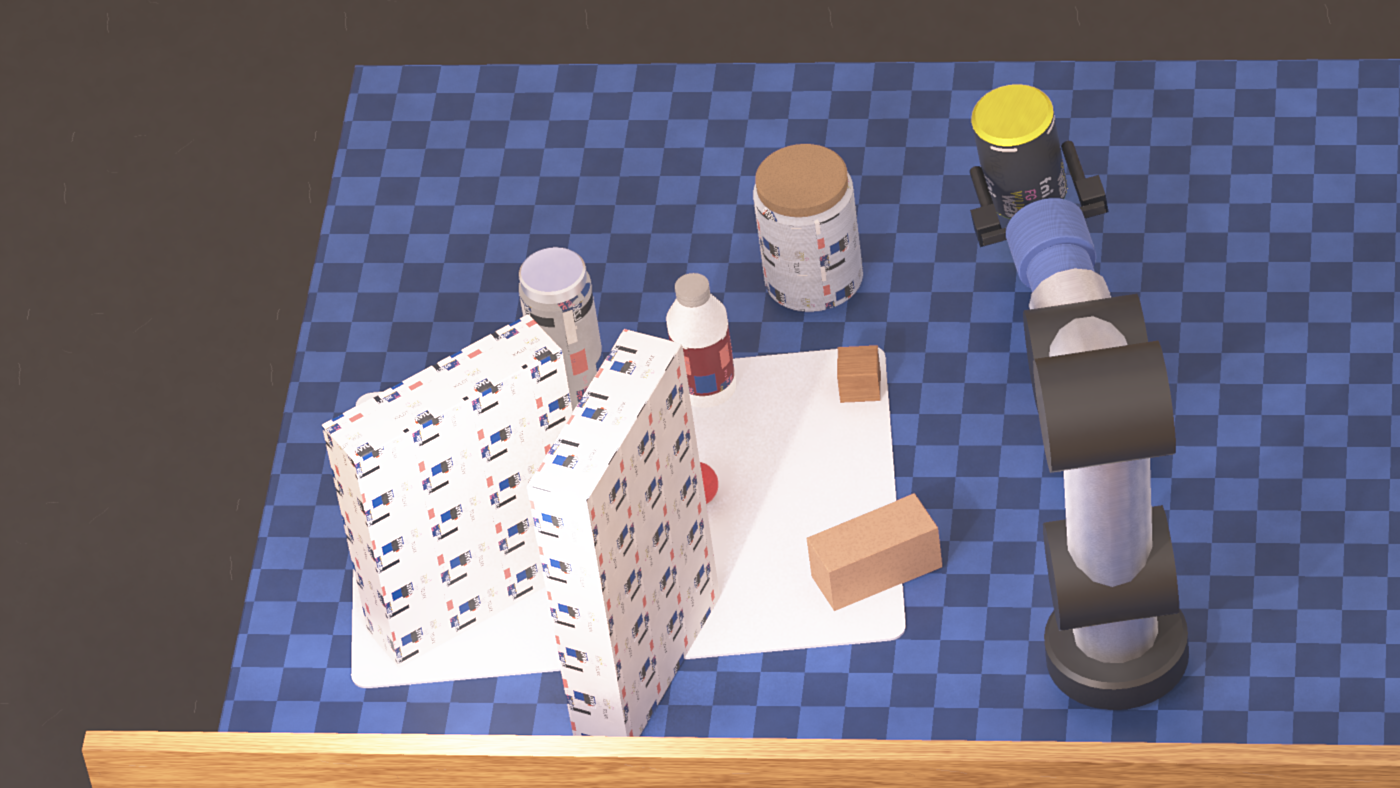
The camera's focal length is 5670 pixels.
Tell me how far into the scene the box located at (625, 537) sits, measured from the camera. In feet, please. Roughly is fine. 15
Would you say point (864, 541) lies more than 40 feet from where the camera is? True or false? false
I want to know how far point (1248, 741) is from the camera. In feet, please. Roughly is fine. 16
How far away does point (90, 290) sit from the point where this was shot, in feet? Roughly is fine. 21
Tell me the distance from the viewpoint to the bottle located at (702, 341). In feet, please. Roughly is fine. 16
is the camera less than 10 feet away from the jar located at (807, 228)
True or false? false
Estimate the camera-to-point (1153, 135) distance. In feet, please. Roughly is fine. 17
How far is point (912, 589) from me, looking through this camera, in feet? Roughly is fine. 16
